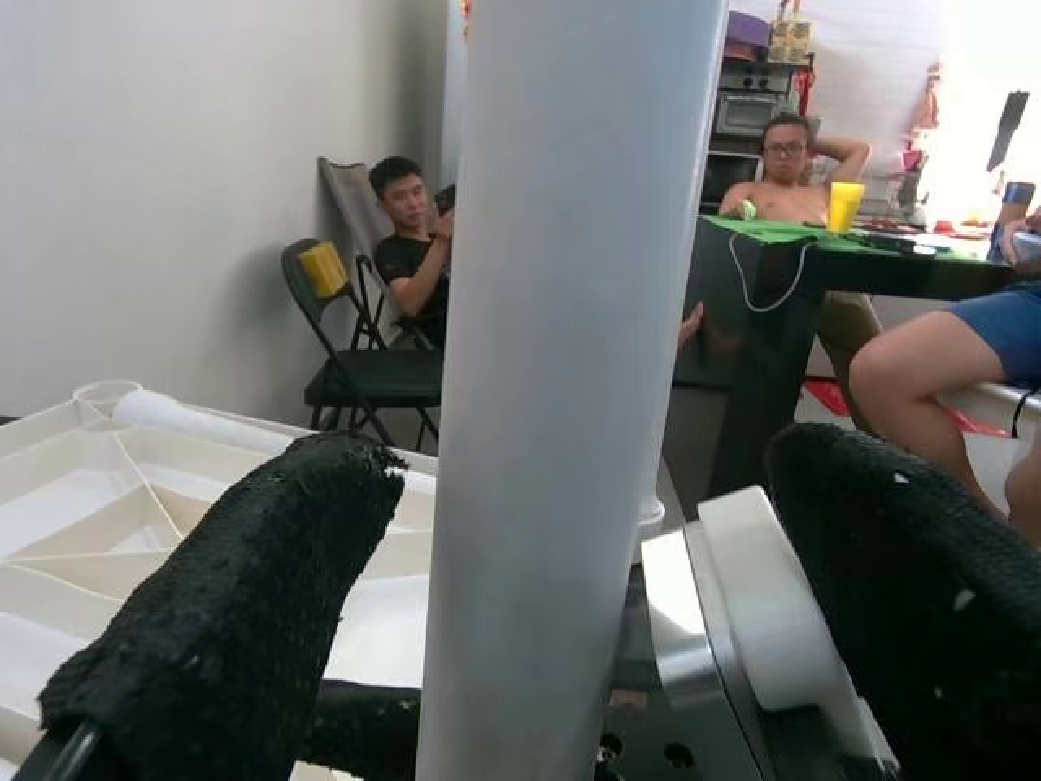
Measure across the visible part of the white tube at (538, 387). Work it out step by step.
Physical span ≈ 3.2 cm
Opposite edges: (444, 381), (666, 397)
Span in the image = √((666 - 444)² + (397 - 381)²) = 223 px
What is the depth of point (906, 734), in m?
0.069
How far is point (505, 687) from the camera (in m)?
0.094
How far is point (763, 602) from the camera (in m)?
0.100
